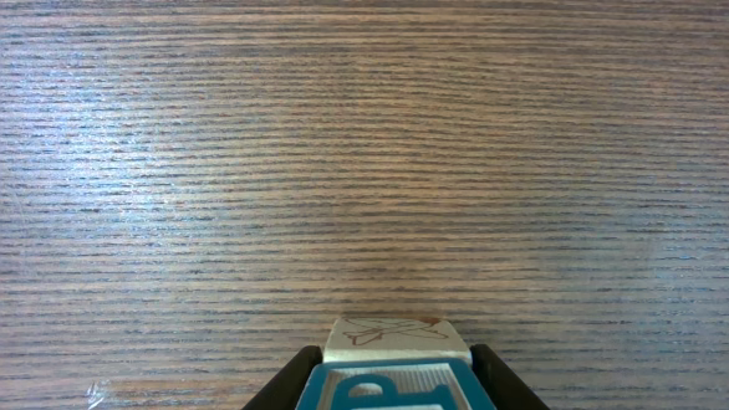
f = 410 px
Find the distance between the blue-faced cube and the camera.
Answer: Approx. 62 millimetres.
